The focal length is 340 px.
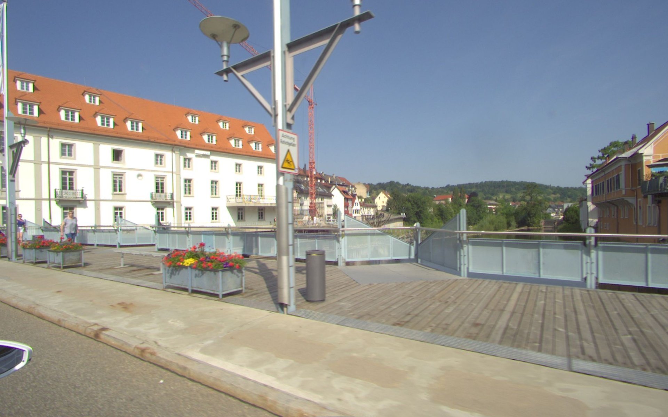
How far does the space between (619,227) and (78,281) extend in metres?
56.9

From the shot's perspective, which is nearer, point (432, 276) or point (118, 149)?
point (432, 276)

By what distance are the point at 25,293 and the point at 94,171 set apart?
37.2 meters

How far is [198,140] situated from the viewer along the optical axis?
47204mm

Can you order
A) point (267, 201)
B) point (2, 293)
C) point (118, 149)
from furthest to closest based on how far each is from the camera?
point (267, 201) > point (118, 149) > point (2, 293)

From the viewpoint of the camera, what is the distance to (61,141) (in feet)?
115

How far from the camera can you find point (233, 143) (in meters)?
51.0

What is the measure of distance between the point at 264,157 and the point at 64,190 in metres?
25.2

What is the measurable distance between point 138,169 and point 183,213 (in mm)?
7403

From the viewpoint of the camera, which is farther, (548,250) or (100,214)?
(100,214)

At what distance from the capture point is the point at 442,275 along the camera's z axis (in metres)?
7.79

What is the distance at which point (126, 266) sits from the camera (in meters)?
9.62

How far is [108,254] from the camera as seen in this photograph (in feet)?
41.7

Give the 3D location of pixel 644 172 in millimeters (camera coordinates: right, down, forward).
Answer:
(31250, -4068, 34397)

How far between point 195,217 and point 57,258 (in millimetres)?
37572

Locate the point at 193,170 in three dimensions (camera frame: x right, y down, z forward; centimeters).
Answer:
(-1880, -565, 4545)

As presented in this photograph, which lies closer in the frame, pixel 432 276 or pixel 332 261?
pixel 432 276

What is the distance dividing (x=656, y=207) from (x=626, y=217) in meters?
10.9

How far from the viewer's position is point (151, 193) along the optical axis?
4140 cm

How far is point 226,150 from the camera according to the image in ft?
160

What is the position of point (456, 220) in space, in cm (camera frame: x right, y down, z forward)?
(279, 12, 781)

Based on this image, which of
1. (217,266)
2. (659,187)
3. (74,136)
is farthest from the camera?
(74,136)

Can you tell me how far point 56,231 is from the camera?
20.1 meters
